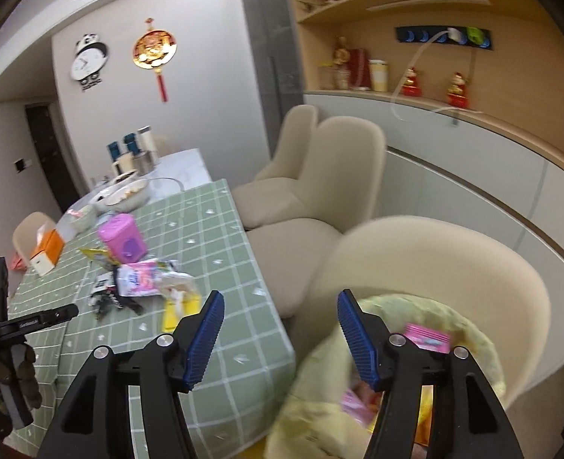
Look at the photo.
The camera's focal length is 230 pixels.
The z-distance from the camera to pixel <151, 61> is 1317 millimetres.
The z-distance from the camera to pixel <135, 66> is 1284 millimetres.
The z-distance from the camera to pixel <389, 279> is 248 millimetres.
The z-distance from the camera to pixel <294, 181> is 1348 millimetres.
The z-distance from the camera to pixel <84, 270> is 428 millimetres.
The z-distance from the camera to pixel <345, 287> is 273 millimetres.
Taking depth into account, pixel <135, 66> and pixel <389, 279> are 2219 millimetres apart.
